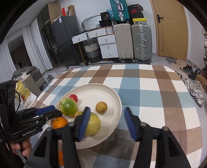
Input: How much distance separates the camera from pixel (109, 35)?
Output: 1.41 m
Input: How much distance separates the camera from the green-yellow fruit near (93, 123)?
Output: 0.16 m
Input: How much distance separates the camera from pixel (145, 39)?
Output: 1.18 m
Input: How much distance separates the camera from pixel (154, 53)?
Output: 1.90 m
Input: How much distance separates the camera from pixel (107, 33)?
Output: 1.42 m
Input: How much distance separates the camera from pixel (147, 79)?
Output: 0.30 m
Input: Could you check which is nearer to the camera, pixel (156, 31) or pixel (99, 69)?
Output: pixel (99, 69)
